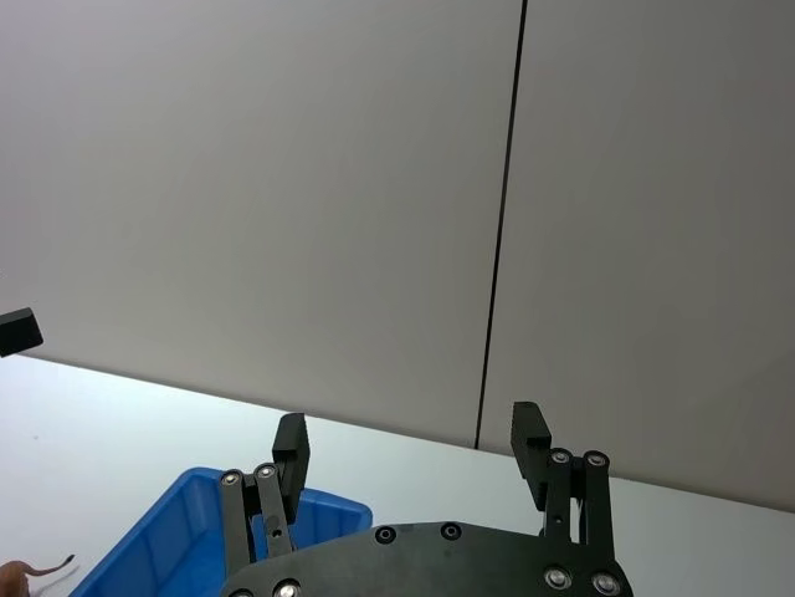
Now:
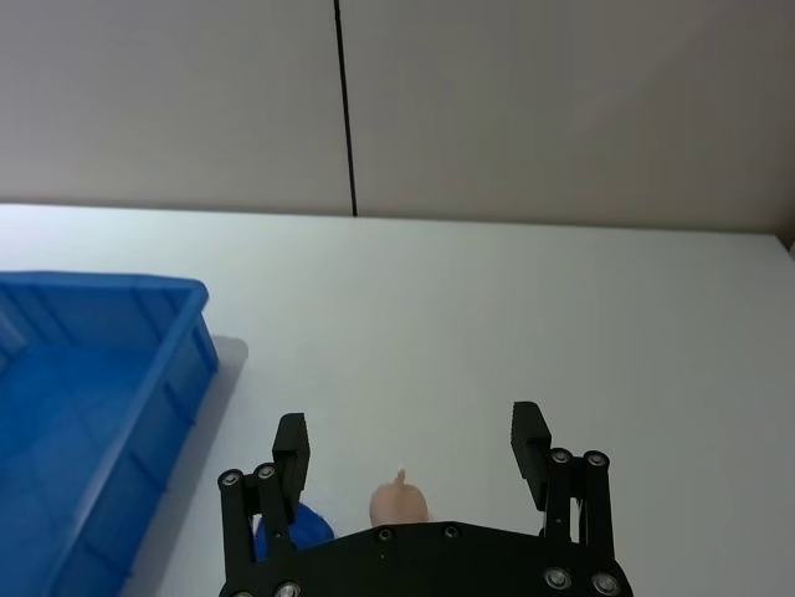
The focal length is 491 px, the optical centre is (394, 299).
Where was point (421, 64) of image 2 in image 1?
[552, 343]
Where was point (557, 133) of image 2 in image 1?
[665, 409]
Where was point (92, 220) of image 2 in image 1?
[258, 418]
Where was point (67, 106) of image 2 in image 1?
[268, 333]
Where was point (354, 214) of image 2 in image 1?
[475, 447]
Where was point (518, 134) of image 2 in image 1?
[630, 405]
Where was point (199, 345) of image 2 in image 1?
hidden
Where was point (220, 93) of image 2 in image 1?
[387, 341]
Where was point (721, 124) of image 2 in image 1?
out of view
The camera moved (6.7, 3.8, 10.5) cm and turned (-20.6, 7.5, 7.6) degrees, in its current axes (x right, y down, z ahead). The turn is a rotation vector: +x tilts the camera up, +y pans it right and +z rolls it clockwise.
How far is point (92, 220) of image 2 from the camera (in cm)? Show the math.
Match in image 1: (258, 418)
Lens distortion: small
Without the rotation = (258, 418) rotated by (20.6, -7.5, -7.6) degrees = (196, 262)
Parallax in x = 196 - 92 = 104 px
Pixels from centre = 196 - 394 = -198 px
Depth = (focal length * move right - pixels from centre * move ahead) / parallax = (491 * 6.7 - (-198) * 10.5) / 104 = (3289.7 - (-2079)) / 104 = 5368.7 / 104 = 51.6 cm
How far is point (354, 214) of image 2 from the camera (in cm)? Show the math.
Match in image 1: (475, 447)
Lens distortion: small
Without the rotation = (475, 447) rotated by (20.6, -7.5, -7.6) degrees = (414, 259)
Parallax in x = 414 - 354 = 60 px
Pixels from centre = 414 - 394 = 20 px
Depth = (focal length * move right - pixels from centre * move ahead) / parallax = (491 * 6.7 - 20 * 10.5) / 60 = (3289.7 - 210) / 60 = 3079.7 / 60 = 51.3 cm
